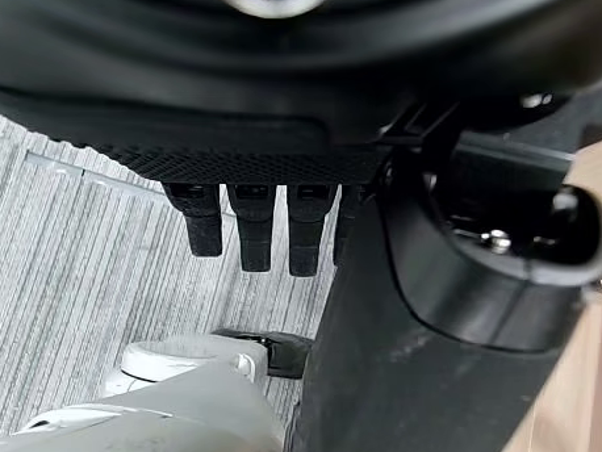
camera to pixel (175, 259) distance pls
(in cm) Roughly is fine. 58
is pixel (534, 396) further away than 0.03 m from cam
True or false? True
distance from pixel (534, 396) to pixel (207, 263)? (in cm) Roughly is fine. 56
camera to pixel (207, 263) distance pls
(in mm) 590
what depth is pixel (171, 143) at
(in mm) 63
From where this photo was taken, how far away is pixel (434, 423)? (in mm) 62
